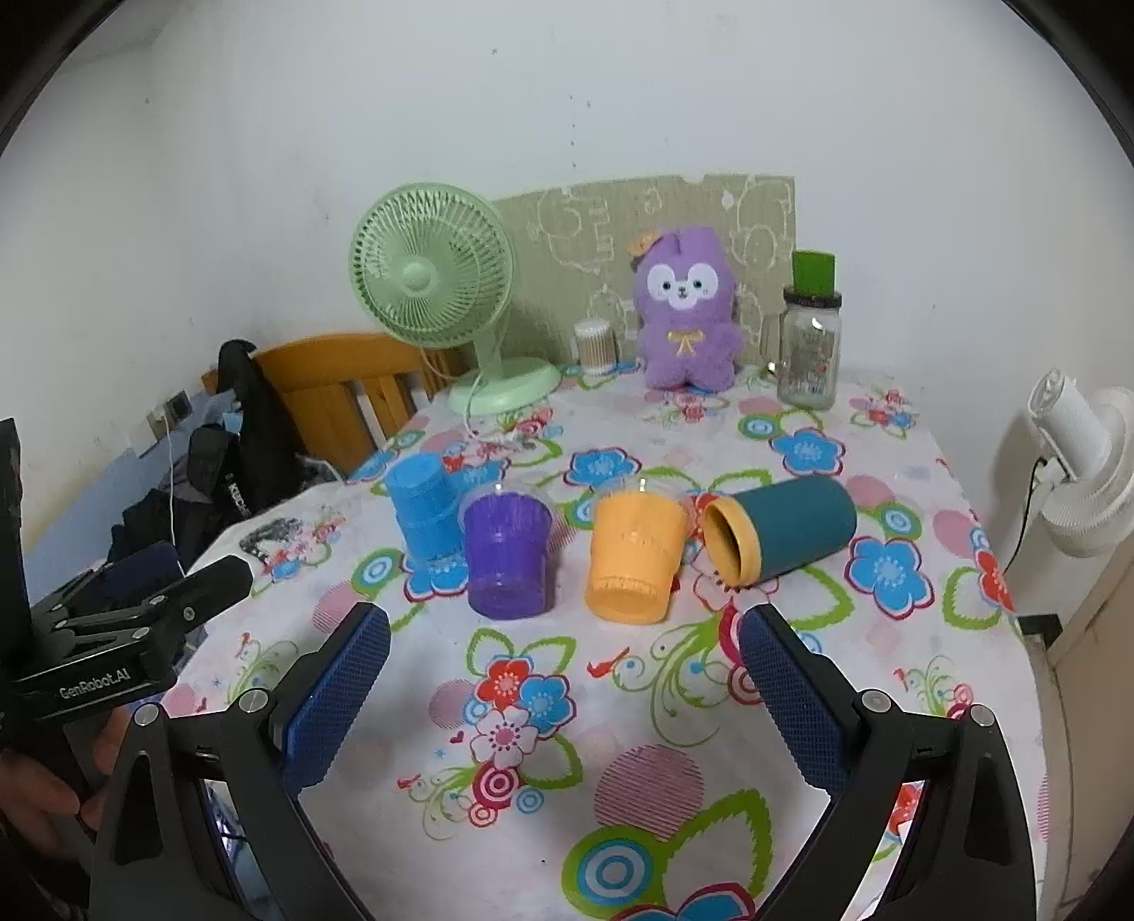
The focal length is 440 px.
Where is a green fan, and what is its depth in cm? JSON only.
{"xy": [431, 251], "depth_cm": 42.4}
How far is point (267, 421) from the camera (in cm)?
84.2
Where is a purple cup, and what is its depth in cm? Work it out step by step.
Location: (505, 526)
Opposite edges: (507, 492), (507, 618)
Span in pixels = 618 − 492 = 126 px
True span ≈ 8.9 cm
Distance = focal length × true span / span in pixels = 440 × 8.9 / 126 = 31.1 cm
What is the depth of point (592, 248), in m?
0.568
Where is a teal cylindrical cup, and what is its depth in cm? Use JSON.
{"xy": [765, 532], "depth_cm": 25.9}
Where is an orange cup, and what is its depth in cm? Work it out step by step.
Location: (639, 535)
Opposite edges: (615, 620), (650, 490)
Span in pixels = √((650 − 615)² + (620 − 490)²) = 135 px
True span ≈ 9.0 cm
Distance = focal length × true span / span in pixels = 440 × 9.0 / 135 = 29.3 cm
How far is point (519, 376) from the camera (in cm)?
62.5
